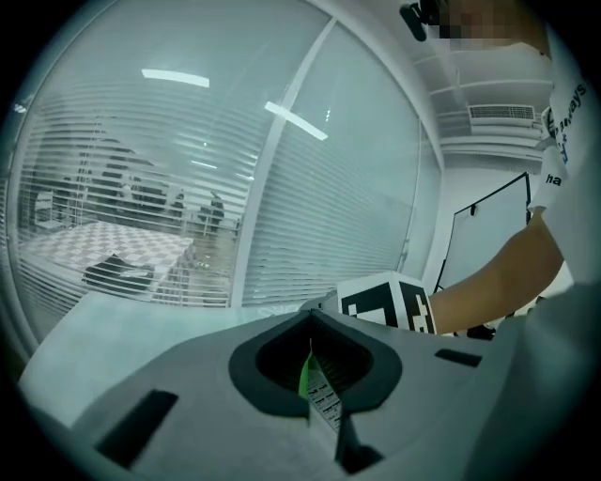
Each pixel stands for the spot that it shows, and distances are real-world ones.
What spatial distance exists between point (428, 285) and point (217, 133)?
224.2 centimetres

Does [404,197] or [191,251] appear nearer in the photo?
[191,251]

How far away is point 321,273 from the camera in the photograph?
0.577 metres

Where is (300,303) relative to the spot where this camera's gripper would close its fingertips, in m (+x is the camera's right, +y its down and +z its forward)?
(-0.021, 0.190, 0.403)

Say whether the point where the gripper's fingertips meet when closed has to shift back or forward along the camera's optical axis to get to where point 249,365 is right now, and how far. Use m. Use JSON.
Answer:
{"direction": "back", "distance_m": 0.069}

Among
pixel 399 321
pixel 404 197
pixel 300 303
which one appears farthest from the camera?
pixel 404 197

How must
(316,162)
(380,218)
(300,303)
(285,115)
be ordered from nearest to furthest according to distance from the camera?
(285,115), (316,162), (300,303), (380,218)

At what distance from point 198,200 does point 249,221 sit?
14.4 centimetres

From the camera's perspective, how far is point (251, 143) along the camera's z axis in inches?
13.05

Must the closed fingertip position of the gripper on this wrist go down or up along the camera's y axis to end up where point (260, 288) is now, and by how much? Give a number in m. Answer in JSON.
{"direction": "down", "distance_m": 0.111}

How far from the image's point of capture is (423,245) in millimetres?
1263

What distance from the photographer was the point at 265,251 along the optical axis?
0.437 metres

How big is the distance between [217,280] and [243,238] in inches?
5.87

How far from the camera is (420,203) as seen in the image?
3.353 ft

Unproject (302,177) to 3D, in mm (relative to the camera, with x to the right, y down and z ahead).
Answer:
(-5, -208, 444)

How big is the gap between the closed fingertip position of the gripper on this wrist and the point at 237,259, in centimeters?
32.9

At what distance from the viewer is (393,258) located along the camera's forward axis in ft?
2.988

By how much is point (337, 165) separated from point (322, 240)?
0.299m

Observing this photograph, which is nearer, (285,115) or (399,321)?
(399,321)

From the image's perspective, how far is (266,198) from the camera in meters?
0.401

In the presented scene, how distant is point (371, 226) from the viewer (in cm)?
68.9

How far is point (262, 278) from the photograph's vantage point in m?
0.451

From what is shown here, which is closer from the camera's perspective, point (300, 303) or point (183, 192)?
point (183, 192)

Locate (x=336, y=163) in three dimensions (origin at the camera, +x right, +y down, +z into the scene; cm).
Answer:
(12.3, -29.3, 49.9)

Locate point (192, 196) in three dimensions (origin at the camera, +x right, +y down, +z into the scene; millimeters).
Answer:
(-282, -109, 293)

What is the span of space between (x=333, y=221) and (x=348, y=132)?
0.384m
